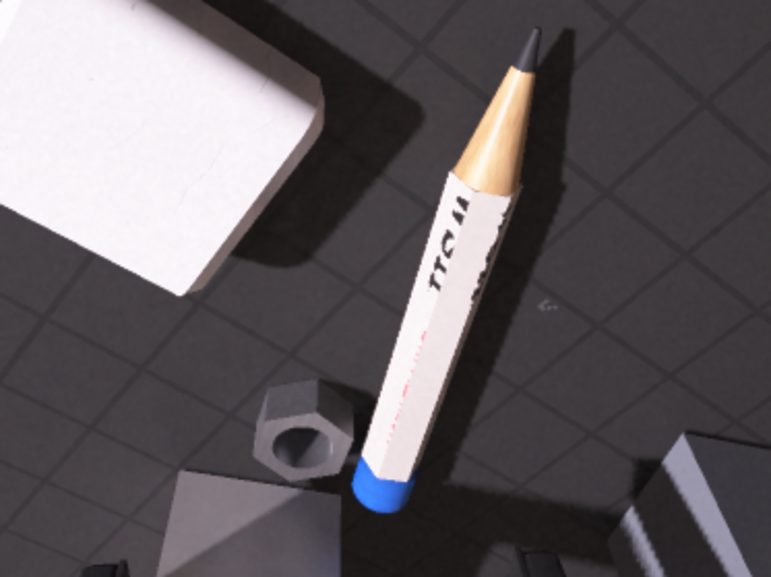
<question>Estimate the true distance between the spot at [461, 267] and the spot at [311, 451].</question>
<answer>5.2 cm.</answer>
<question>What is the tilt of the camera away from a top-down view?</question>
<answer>38°.</answer>
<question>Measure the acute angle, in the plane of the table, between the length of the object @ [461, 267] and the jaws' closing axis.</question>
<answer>79°.</answer>
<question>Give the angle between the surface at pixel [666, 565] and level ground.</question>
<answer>90°.</answer>
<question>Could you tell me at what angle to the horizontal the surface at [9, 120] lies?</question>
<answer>0°.</answer>
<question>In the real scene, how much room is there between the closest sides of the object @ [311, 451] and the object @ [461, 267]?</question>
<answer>0.3 cm.</answer>
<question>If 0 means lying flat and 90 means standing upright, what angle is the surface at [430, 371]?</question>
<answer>0°.</answer>
